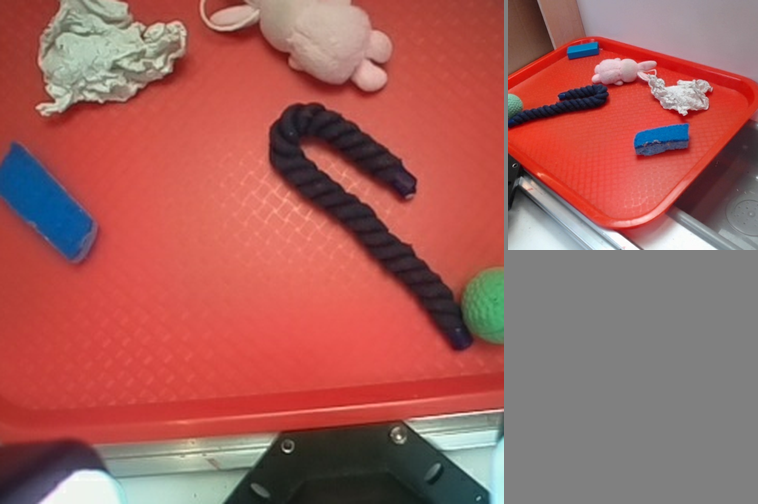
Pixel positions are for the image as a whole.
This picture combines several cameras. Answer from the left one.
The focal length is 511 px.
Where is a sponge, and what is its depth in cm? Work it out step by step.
Position in the image: (42, 202)
Opposite edges: (27, 221), (62, 186)
Size in the image = sqrt((62 - 27)^2 + (221 - 186)^2) = 49 px
Physical size: about 2.7 cm
Depth = focal length * physical size / size in the image = 511 * 2.7 / 49 = 28.2 cm
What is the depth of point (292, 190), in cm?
27.9
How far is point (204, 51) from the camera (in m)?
0.281
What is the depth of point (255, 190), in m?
0.279
